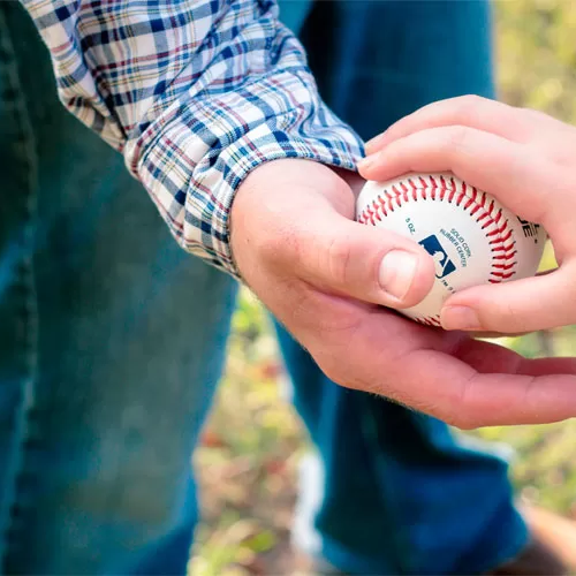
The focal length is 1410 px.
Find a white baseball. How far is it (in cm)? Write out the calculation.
Location: (453, 233)
Opposite edges: (361, 191), (536, 272)
Span in the image = sqrt((536 - 361)^2 + (272 - 191)^2) = 193 px
Actual span ≈ 7.3 cm
Depth = focal length * actual span / span in the image = 1410 * 7.3 / 193 = 53.3 cm
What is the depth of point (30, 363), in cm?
64.1
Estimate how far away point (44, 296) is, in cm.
62.7
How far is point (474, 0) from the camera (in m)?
0.703
